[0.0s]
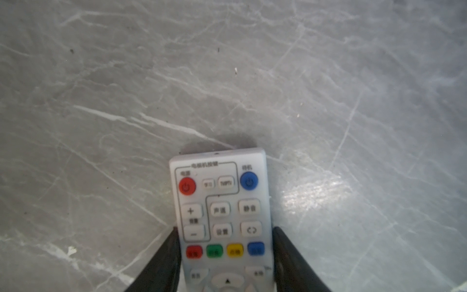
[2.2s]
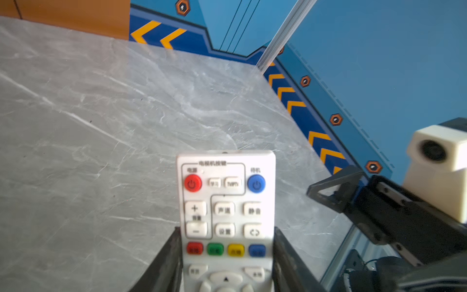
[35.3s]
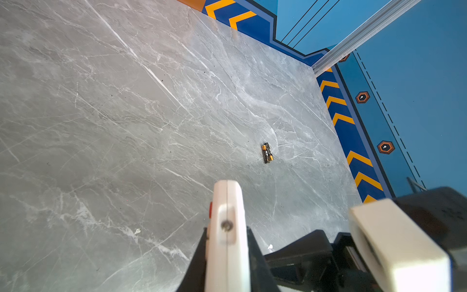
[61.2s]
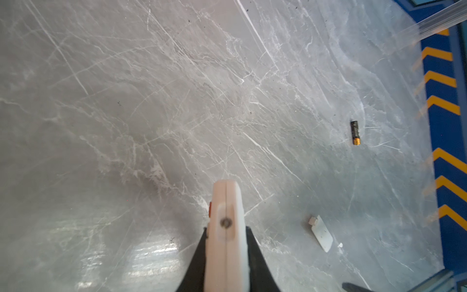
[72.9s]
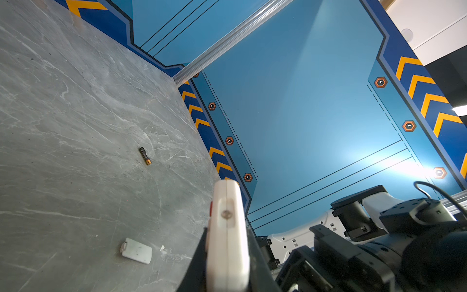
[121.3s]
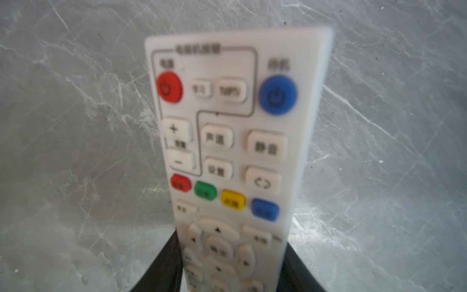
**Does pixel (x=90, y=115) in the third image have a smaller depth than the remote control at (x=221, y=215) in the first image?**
Nope.

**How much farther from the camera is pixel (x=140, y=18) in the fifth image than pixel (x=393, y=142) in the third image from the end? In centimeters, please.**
15.3 cm.

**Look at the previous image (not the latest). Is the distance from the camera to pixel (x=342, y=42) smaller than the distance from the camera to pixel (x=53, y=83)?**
Nope.

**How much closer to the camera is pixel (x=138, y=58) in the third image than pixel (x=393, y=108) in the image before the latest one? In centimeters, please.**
34.0 cm.

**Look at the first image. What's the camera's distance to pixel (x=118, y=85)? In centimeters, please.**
9.3 cm.

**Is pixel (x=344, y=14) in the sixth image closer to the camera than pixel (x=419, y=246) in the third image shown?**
Nope.

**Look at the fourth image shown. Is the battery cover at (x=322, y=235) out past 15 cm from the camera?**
Yep.

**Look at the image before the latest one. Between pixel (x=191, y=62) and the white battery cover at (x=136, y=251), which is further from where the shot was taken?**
Pixel (x=191, y=62).

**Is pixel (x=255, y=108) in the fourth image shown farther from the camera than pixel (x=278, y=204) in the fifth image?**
Nope.

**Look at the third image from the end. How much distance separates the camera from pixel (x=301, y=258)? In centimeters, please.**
23.8 cm.

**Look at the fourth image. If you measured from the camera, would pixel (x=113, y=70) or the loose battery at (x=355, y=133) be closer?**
Pixel (x=113, y=70).

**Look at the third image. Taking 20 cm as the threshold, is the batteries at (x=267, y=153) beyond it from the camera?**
Yep.

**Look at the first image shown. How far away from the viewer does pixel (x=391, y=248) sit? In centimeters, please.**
9.6 cm.

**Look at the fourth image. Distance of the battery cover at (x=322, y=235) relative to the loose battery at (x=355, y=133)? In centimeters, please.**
19.2 cm.

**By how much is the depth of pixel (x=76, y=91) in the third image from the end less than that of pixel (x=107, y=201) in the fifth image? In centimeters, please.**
13.3 cm.

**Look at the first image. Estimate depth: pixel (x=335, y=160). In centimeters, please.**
9.1 cm.

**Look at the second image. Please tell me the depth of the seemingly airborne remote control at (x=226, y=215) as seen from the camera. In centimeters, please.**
7.9 cm.

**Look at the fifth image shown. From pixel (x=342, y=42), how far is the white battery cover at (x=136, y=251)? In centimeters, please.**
96.8 cm.

